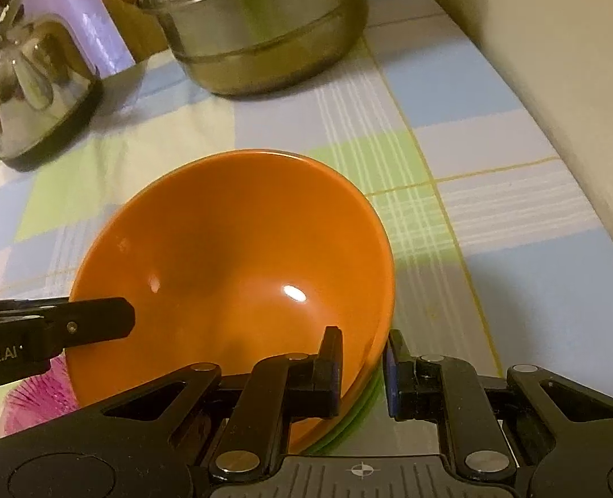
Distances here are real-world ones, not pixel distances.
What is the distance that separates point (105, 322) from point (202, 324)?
2.24 inches

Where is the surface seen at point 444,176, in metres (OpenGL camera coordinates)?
(0.117, 0.061, -0.344)

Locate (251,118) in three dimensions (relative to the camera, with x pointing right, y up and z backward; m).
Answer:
(-0.064, 0.146, -0.463)

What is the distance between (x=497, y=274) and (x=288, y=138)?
0.819ft

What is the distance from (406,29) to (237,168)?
0.417 meters

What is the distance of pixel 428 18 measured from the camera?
49.1 centimetres

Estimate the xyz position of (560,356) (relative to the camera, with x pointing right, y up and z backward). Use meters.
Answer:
(0.164, -0.073, -0.237)

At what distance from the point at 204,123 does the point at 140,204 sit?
330 mm

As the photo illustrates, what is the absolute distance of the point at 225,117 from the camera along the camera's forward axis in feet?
1.578

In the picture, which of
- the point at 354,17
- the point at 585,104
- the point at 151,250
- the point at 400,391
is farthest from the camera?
the point at 354,17

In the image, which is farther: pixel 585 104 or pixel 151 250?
pixel 585 104

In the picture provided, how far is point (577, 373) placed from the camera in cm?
22.6

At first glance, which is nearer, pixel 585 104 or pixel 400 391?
pixel 400 391

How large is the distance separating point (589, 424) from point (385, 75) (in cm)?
44.7

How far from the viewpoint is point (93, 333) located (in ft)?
0.509

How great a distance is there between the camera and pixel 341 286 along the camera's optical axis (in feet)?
0.612

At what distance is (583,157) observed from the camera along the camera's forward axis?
29.3 cm

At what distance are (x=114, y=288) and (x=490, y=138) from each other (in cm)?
33.0

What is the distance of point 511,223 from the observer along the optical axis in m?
0.301

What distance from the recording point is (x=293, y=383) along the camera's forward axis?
9.2cm

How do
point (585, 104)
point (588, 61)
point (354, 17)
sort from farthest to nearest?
point (354, 17) > point (585, 104) > point (588, 61)

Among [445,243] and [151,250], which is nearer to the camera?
[151,250]

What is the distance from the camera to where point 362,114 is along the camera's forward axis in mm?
416
